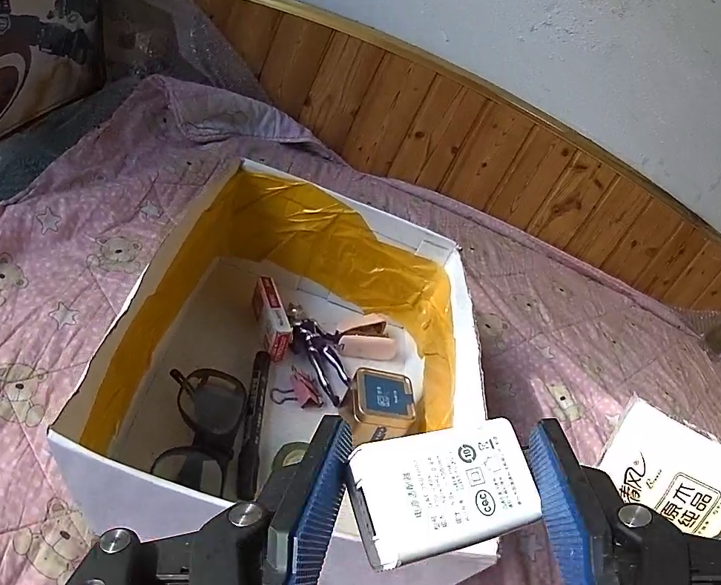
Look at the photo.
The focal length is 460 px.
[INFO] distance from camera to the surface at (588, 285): 79.0 centimetres
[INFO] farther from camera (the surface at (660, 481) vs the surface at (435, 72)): The surface at (435, 72)
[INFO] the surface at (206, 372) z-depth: 34.5 centimetres
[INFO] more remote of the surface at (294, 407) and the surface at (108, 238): The surface at (108, 238)
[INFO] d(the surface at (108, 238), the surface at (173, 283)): 16.5 centimetres
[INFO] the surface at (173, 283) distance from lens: 33.4 centimetres
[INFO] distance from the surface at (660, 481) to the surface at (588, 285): 74.1 centimetres
